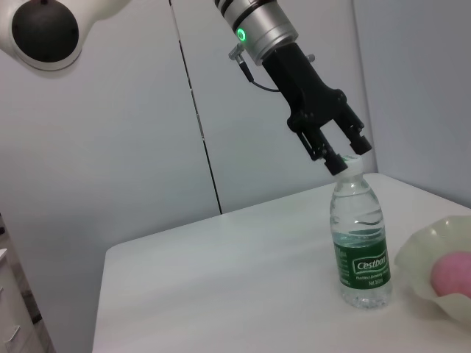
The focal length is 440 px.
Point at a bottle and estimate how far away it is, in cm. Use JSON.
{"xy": [357, 223], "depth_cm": 48.7}
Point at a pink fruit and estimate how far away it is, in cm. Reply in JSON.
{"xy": [452, 270], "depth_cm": 46.2}
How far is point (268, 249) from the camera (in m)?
0.720
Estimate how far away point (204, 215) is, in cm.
94.5
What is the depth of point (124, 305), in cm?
64.8
